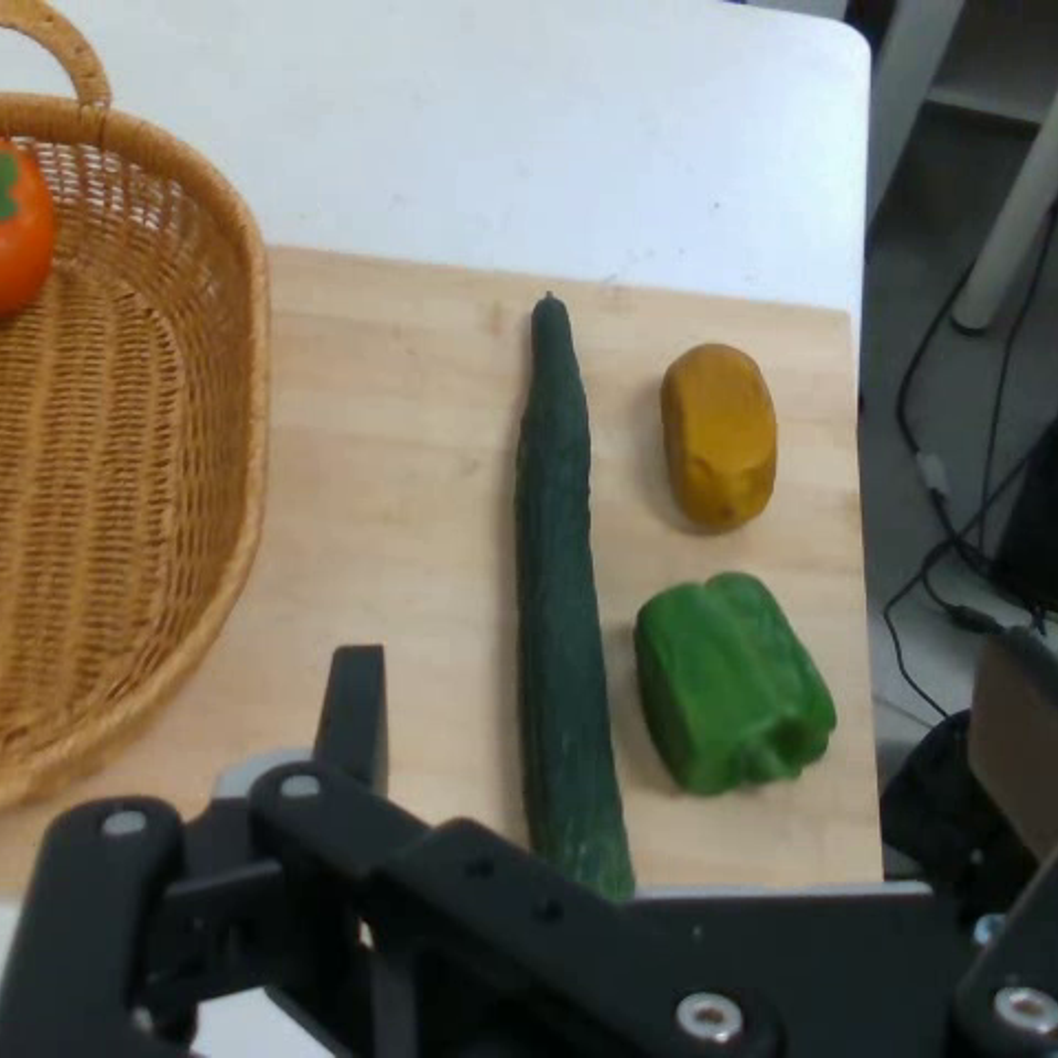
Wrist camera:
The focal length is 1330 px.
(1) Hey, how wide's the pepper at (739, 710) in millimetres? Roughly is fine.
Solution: 72mm
